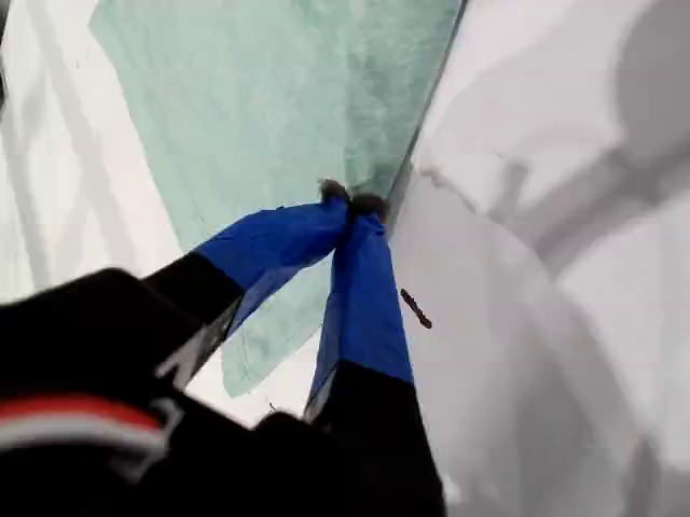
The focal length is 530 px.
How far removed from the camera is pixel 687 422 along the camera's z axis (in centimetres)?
12.3

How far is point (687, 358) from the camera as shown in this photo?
0.401ft

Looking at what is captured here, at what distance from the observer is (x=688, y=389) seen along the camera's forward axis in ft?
0.40

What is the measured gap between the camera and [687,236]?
0.394ft

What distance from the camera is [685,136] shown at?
4.69 inches
